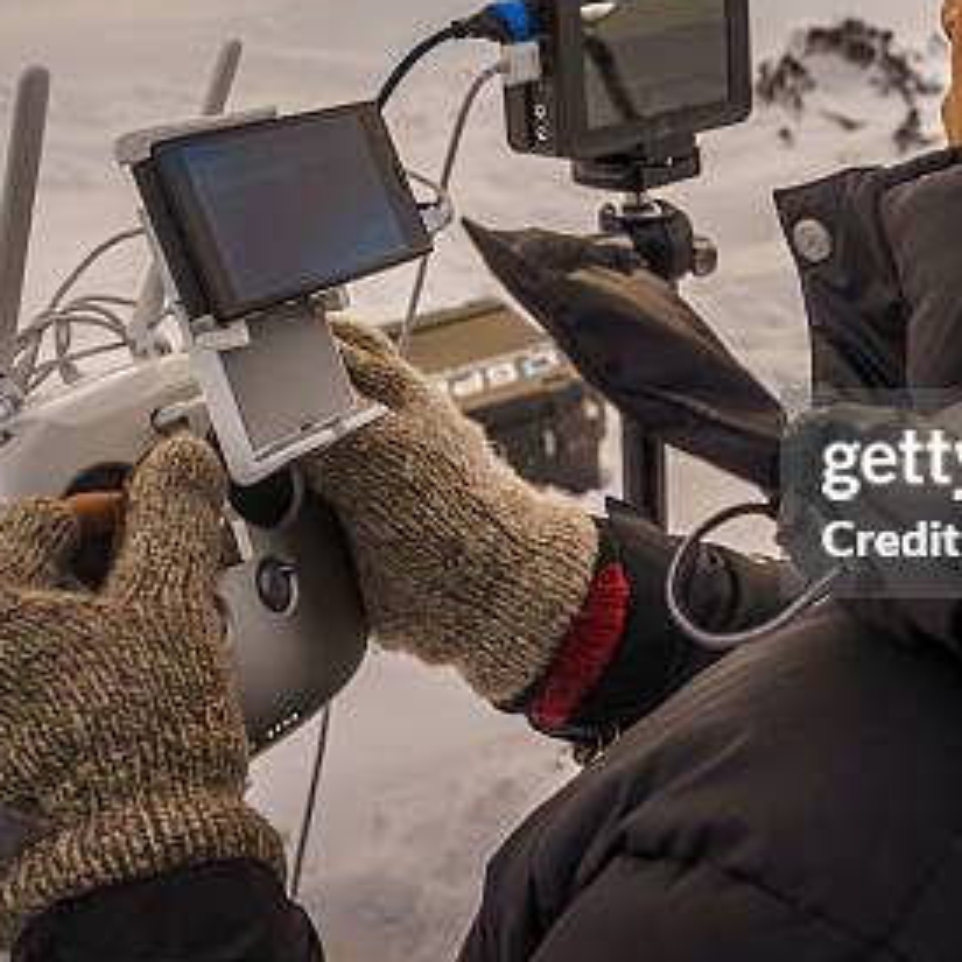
Q1. Which is farther away in this picture, the drone remote controller or the gray knit mitten at (50, 690)?
Options: the drone remote controller | the gray knit mitten
A1. the drone remote controller

Q2. If I'm looking through this camera, how far away is the tripod?
Options: 284 millimeters | 432 millimeters | 657 millimeters | 1001 millimeters
A2. 1001 millimeters

Q3. Distance, the drone remote controller at (180, 393) to the tripod at (662, 260)?
Options: 146 millimeters | 263 millimeters | 474 millimeters
A3. 263 millimeters

